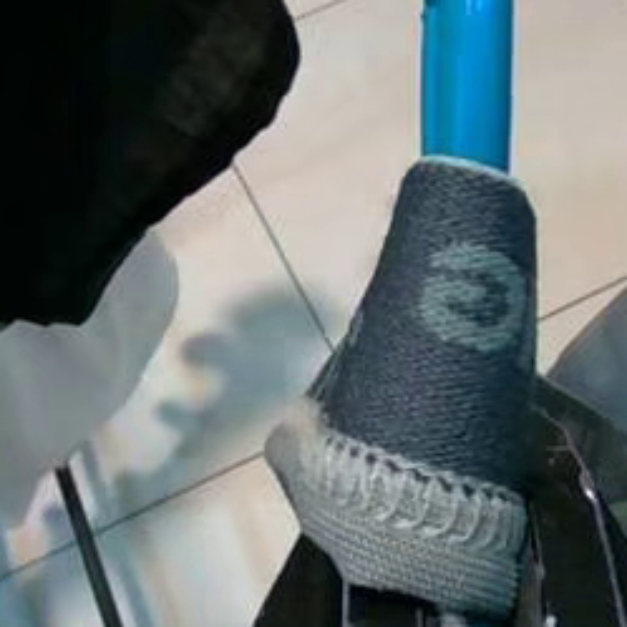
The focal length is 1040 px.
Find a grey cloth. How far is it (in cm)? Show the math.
Pixel: (401, 459)
Opposite edges: (300, 526), (524, 534)
Span in the image = √((524 − 300)² + (534 − 526)²) = 224 px
Actual span ≈ 1.7 cm
Depth = focal length × actual span ÷ span in the image = 1040 × 1.7 ÷ 224 = 7.9 cm
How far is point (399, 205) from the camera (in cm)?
9.8
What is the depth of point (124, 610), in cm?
95.7
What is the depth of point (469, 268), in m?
0.085
